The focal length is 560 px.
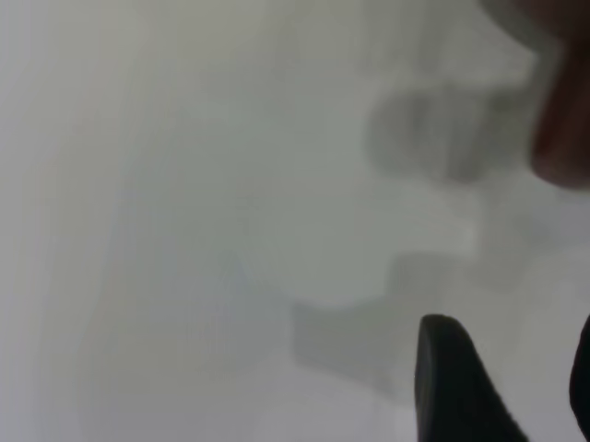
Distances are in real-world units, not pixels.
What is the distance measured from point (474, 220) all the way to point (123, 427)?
0.592 feet

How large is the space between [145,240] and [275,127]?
0.249 feet

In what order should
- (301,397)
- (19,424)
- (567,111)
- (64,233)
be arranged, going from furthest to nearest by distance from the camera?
(19,424)
(64,233)
(301,397)
(567,111)

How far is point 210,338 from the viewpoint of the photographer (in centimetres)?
23.9

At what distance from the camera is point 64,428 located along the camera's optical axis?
27.1cm

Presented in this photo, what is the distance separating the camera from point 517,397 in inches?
7.99

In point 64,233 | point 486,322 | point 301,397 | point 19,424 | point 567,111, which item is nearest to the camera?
point 567,111

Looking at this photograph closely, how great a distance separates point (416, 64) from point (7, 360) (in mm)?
232

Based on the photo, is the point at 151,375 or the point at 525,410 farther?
the point at 151,375

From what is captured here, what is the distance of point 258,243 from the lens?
0.225 metres

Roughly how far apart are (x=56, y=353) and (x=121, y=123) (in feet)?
0.370

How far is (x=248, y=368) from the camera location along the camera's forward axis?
9.26 inches

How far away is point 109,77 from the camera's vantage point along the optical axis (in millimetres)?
234

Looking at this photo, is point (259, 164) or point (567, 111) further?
point (259, 164)

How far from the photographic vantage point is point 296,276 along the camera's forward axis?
0.728ft

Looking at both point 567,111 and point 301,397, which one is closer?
point 567,111

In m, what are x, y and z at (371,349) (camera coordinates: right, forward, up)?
(0.027, 0.217, -0.047)

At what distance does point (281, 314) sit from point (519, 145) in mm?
108

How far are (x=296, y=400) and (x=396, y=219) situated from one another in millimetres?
86

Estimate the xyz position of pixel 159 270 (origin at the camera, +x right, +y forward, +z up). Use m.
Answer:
(-0.060, 0.240, -0.018)

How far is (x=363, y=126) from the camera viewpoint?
0.204 m

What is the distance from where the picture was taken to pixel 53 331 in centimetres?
26.3

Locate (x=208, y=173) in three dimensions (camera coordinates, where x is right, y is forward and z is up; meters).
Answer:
(-0.037, 0.226, 0.022)
